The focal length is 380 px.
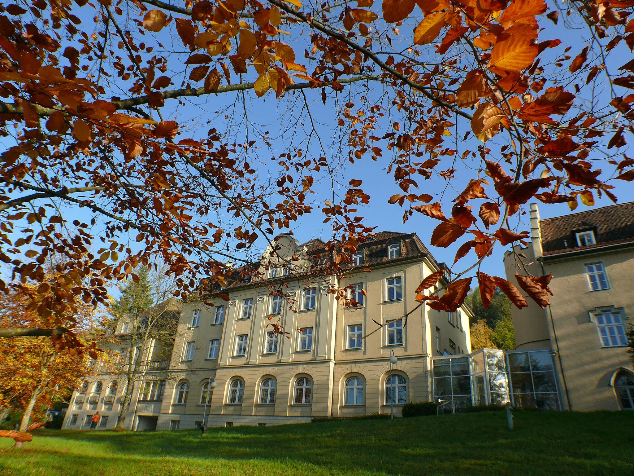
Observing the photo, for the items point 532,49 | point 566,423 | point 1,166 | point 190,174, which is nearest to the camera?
point 532,49

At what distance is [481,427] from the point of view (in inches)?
512

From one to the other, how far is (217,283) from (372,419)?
1534cm

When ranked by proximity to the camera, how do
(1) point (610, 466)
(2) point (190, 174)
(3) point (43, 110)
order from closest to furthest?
(3) point (43, 110), (2) point (190, 174), (1) point (610, 466)

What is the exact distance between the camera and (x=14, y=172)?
4688mm

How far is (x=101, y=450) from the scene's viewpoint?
46.9 feet

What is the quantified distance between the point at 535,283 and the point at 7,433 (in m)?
2.22

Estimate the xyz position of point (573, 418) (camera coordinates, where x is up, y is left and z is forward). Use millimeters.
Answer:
(-6614, -9434, 14109)

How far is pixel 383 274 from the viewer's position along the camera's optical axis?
24516mm

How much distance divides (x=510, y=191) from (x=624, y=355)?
21.6 m

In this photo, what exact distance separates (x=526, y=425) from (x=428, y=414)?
6.78m

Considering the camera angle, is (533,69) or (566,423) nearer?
(533,69)

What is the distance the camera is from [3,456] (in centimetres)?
1131

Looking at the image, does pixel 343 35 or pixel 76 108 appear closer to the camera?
pixel 76 108

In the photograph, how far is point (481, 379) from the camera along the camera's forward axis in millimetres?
20281

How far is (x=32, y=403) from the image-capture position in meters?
17.6

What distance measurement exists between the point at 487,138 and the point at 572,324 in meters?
21.7

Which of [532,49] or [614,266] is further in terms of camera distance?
[614,266]

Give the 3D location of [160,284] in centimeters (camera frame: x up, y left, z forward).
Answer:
(-348, 1187, 2908)

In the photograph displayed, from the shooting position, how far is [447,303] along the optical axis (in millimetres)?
1530

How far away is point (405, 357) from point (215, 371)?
14.6m

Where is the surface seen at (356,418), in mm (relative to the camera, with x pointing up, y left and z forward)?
(-9448, -2072, 20156)

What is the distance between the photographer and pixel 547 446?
10023 mm
